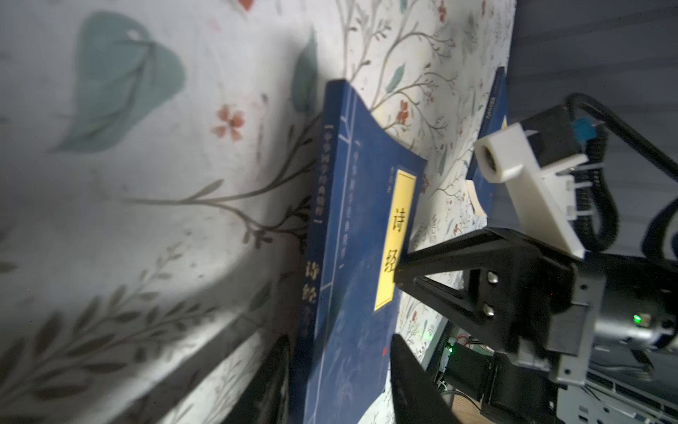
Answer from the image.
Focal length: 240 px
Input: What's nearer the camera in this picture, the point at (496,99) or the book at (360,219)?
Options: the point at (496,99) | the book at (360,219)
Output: the book at (360,219)
